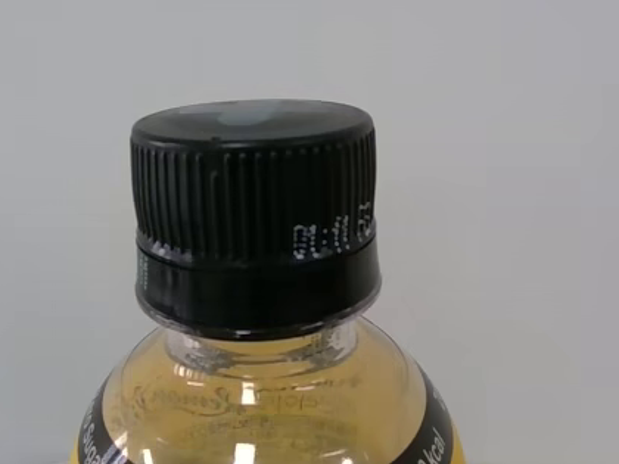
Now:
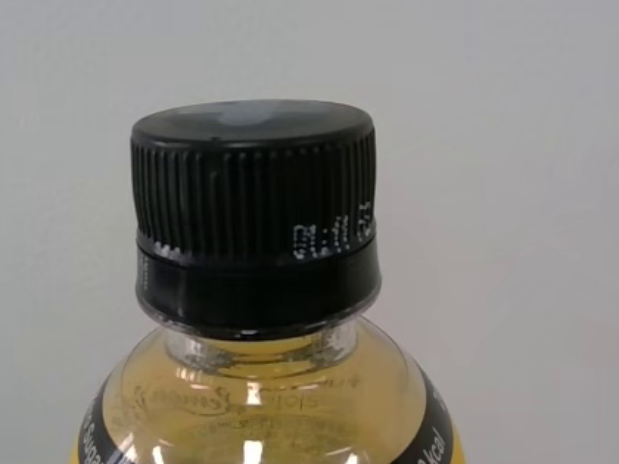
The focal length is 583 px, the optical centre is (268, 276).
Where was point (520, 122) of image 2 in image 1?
[560, 112]
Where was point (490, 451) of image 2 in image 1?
[542, 346]
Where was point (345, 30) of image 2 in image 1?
[432, 53]
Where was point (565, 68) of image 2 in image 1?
[591, 72]
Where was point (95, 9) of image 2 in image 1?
[253, 48]
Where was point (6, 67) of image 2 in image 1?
[190, 91]
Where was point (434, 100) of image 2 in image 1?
[497, 99]
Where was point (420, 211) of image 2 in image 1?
[488, 177]
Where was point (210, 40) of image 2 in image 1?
[336, 66]
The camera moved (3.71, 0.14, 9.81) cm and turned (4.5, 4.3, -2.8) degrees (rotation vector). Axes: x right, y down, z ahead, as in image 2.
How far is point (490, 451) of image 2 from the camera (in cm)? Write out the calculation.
Match in image 1: (542, 346)
Lens distortion: small
With the camera's turn undone = (542, 346) rotated by (-4.5, -4.3, 2.8) degrees = (489, 402)
Parallax in y = 402 - 451 = -49 px
Pixels from centre = 402 - 276 = 126 px
Depth = (focal length · move down - pixels from centre · move ahead) / parallax = (583 · 0.14 - 126 · 9.81) / (-49) = (81.62 - 1236.06) / (-49) = -1154.44 / (-49) = 23.6 cm
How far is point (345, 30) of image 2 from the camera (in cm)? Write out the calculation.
Match in image 1: (432, 53)
Lens distortion: small
With the camera's turn undone = (432, 53) rotated by (-4.5, -4.3, 2.8) degrees = (391, 114)
Parallax in y = 114 - 30 = 84 px
Pixels from centre = 114 - 276 = -162 px
Depth = (focal length · move down - pixels from centre · move ahead) / parallax = (583 · 0.14 - (-162) · 9.81) / 84 = (81.62 - (-1589.22)) / 84 = 1670.84 / 84 = 19.9 cm
